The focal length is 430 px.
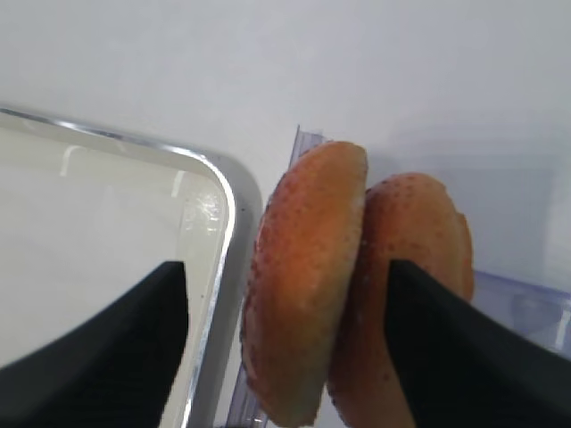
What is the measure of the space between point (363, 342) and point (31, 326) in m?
0.20

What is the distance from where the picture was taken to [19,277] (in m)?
0.24

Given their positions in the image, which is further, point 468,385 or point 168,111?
point 168,111

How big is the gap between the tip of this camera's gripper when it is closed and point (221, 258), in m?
0.08

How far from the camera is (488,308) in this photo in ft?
0.67

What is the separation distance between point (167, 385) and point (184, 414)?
0.379ft

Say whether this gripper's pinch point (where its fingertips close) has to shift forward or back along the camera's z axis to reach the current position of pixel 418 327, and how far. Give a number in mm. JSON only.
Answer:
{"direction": "back", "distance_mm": 25}

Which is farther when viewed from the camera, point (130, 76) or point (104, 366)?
point (130, 76)

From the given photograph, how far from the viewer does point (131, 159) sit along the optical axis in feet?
0.74

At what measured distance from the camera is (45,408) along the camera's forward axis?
55 mm

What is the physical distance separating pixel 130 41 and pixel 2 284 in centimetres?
14.8

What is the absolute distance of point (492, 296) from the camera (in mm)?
202

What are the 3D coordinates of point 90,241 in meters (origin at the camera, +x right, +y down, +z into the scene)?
(-0.104, 0.022, 0.230)

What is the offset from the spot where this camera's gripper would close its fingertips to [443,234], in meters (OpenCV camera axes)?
(0.044, -0.015, 0.001)

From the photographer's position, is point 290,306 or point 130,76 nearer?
point 290,306

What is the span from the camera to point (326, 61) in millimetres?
210

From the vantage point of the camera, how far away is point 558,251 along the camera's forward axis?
0.20 m

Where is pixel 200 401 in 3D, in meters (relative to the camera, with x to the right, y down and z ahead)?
(-0.044, 0.102, 0.221)

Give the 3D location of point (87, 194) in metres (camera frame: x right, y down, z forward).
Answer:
(-0.105, -0.003, 0.229)

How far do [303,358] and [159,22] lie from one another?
183mm

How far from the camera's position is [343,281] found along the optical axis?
104 mm

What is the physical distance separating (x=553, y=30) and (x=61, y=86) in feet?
0.78

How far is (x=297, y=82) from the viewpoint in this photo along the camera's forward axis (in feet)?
0.70

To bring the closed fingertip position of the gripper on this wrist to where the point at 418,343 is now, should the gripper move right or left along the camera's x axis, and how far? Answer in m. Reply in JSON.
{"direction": "right", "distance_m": 0.030}

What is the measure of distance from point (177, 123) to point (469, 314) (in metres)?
0.17

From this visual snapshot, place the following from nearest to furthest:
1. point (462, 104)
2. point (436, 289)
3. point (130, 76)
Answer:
point (436, 289) < point (462, 104) < point (130, 76)

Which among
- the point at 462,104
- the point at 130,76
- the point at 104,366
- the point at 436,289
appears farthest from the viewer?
the point at 130,76
